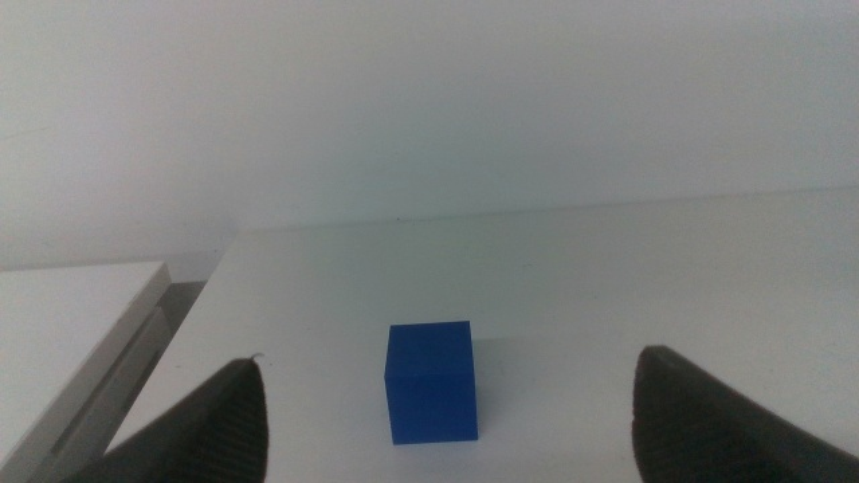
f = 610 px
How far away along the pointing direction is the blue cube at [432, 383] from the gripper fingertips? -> 187 mm.
